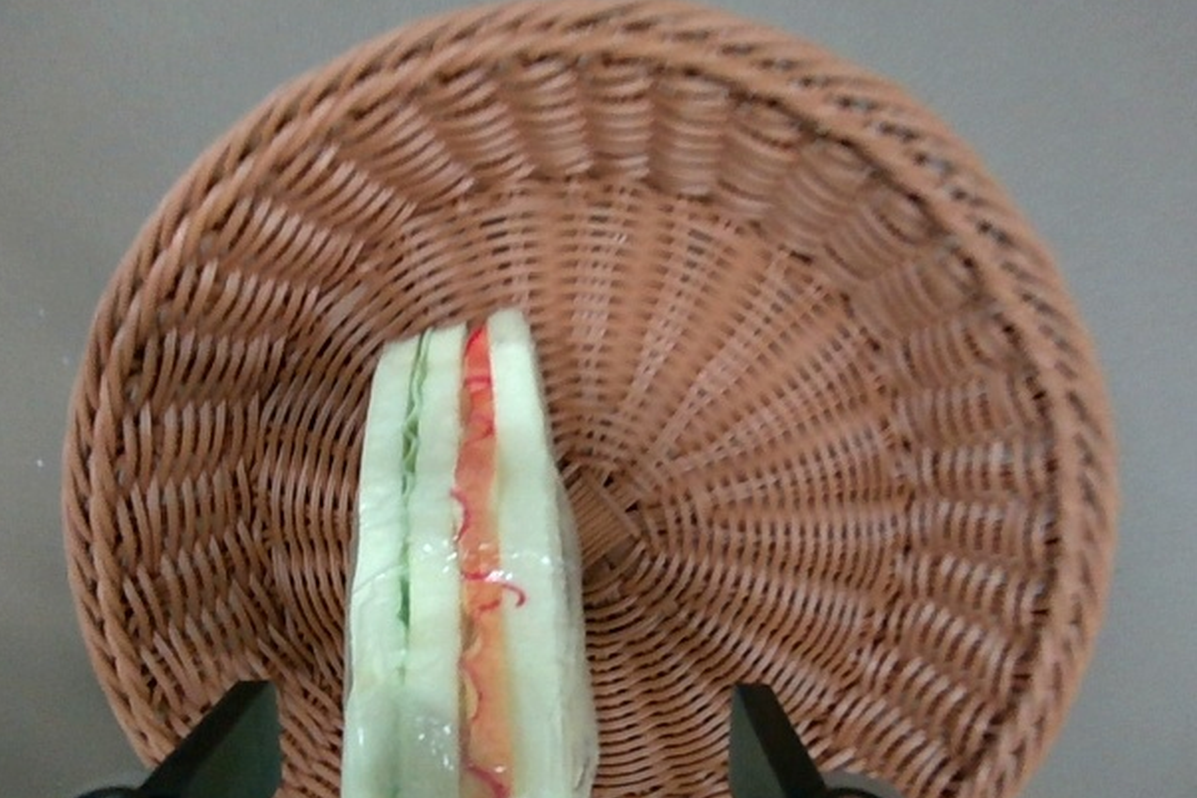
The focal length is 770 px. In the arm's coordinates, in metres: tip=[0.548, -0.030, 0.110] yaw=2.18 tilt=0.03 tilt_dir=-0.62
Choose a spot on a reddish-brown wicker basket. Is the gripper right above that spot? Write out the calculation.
Reddish-brown wicker basket: at (860, 362)
Going straight down, the gripper lands at: (512, 682)
Offset right in the image ≈ 0.105 m
Offset up in the image ≈ 0.063 m
Image right, in the arm's axes = (cos(yaw), sin(yaw)) = (cos(2.18), sin(2.18)) = (-0.572, 0.820)
Image up, in the arm's axes = (-sin(yaw), cos(yaw)) = (-0.820, -0.572)
Move = offset right * image right + offset up * image up = 0.105 * (-0.572, 0.820) + 0.063 * (-0.820, -0.572) = (-0.112, 0.050) m
Goal = tip + move = (0.548, -0.030) + (-0.112, 0.050) = (0.436, 0.020) m
Length of the move = sqrt((-0.112)^2 + 0.050^2) = 0.123 m
Lined up (within 0.02 m)? 0.123 >= 0.02, so no
